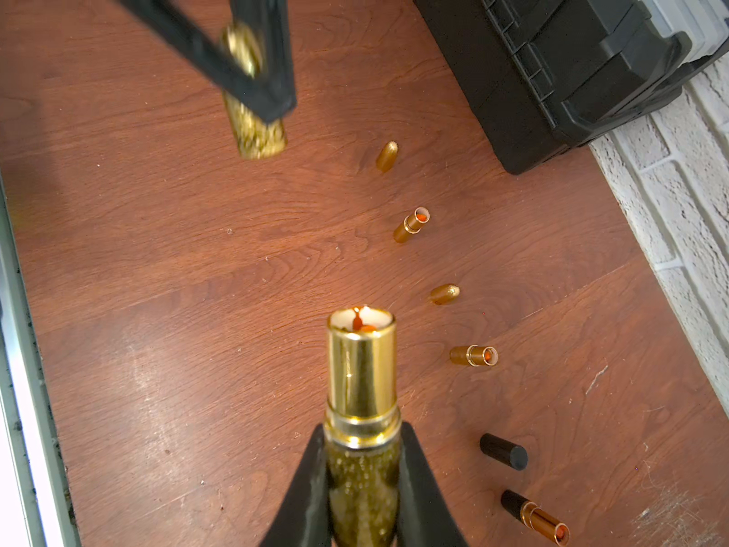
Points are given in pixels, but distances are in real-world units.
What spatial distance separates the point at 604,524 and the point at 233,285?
470mm

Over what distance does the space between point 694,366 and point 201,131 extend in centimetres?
69.3

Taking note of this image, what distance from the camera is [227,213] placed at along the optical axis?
0.311 metres

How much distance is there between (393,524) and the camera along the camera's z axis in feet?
0.248

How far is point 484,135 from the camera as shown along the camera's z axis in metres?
0.420

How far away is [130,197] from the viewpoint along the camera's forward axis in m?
0.292

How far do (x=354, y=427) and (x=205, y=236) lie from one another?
285 mm

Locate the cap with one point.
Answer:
[255, 127]

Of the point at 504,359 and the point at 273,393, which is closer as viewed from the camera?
the point at 273,393

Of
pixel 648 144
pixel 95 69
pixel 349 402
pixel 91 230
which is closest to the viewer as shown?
pixel 349 402

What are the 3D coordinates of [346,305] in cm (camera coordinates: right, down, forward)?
(-1.9, 3.1, 32.1)

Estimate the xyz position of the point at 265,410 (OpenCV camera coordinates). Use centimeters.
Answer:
(-9.0, 11.6, 28.3)

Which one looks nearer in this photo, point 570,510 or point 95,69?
point 95,69

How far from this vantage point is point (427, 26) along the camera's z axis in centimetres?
43.8

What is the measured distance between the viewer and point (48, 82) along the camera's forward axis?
0.295 meters

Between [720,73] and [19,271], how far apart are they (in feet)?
2.464

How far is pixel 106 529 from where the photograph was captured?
240mm

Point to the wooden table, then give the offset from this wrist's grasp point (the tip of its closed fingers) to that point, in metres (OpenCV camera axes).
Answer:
(182,265), offset (-0.173, -0.056, 0.195)

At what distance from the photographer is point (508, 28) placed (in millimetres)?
326
